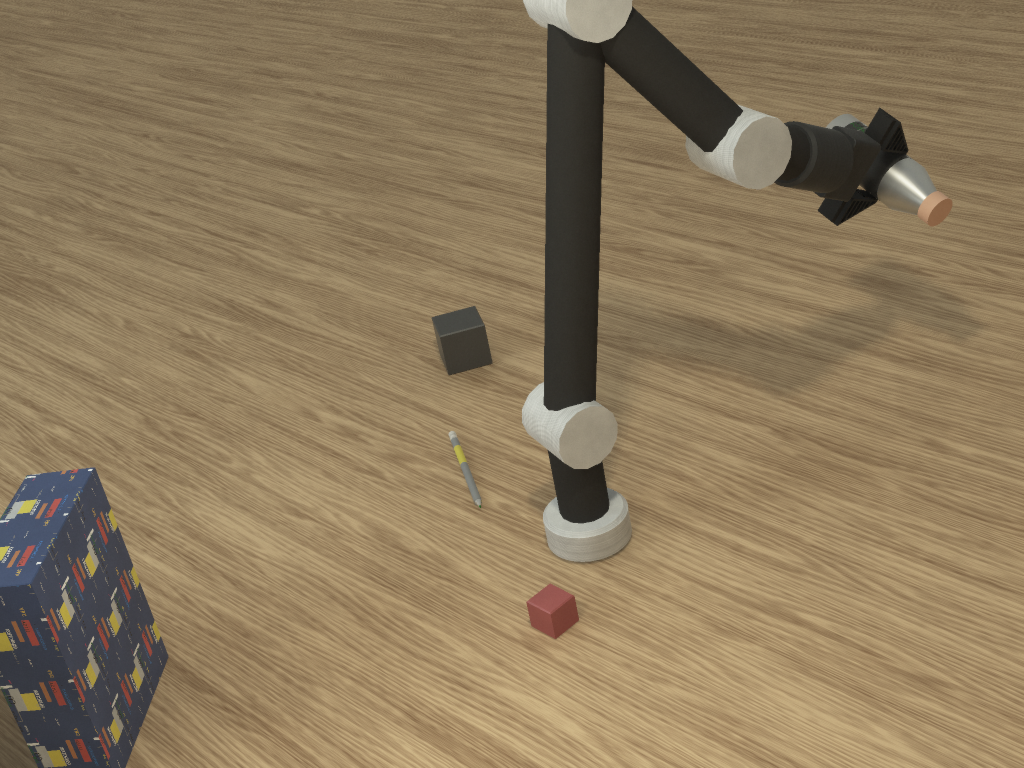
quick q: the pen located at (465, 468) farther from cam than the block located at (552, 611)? yep
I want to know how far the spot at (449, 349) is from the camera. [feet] 5.3 feet
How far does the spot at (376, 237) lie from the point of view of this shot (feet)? 6.6 feet
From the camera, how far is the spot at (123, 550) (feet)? 4.0 feet
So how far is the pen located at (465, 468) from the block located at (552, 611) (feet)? 0.9 feet
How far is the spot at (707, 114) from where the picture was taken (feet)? 3.7 feet
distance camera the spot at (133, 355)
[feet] 6.0 feet
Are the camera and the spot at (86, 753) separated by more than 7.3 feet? nope
